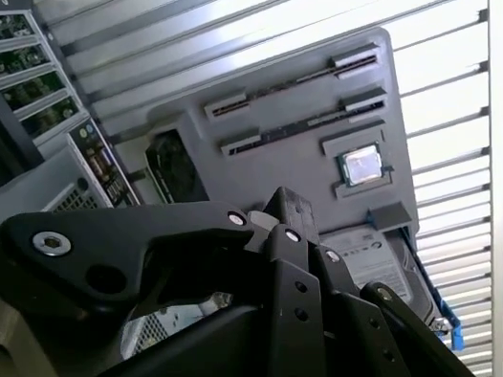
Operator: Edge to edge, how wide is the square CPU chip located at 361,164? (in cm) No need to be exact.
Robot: Approximately 4cm.
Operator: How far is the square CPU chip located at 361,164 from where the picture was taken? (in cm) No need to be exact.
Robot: That's 34cm.
